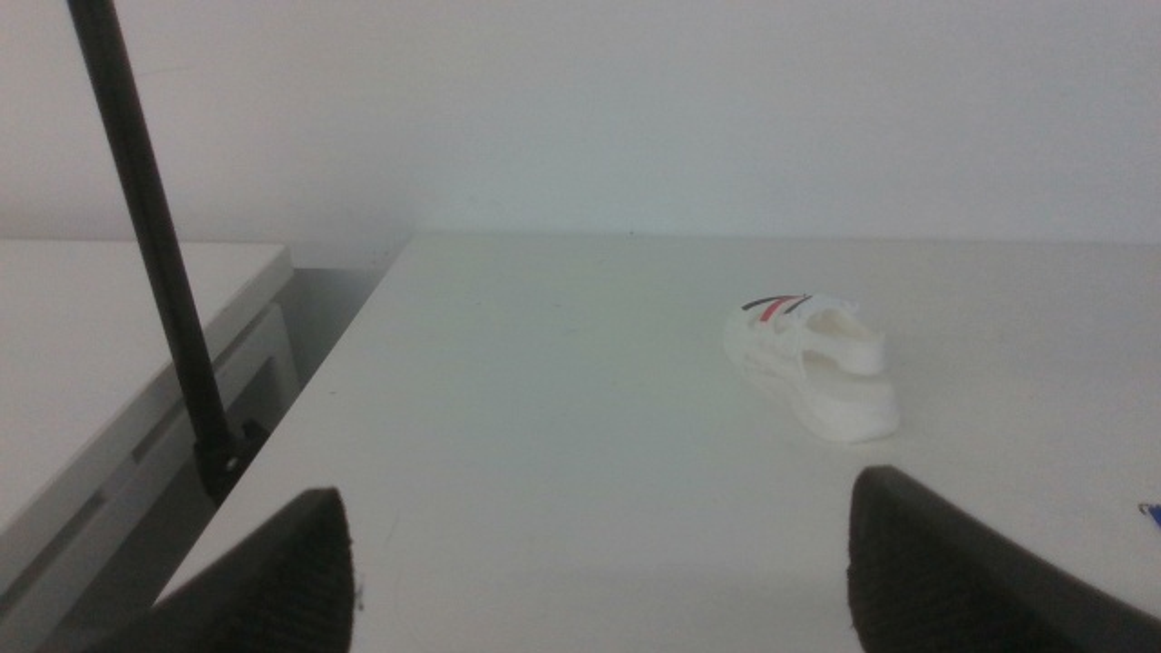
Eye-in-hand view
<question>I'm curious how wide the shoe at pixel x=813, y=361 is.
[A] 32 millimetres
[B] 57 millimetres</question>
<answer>[B]</answer>
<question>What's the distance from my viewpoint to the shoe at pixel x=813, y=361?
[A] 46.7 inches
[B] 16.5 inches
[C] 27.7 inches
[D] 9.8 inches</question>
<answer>[B]</answer>
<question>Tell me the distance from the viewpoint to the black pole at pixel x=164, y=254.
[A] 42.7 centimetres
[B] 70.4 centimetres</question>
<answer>[A]</answer>
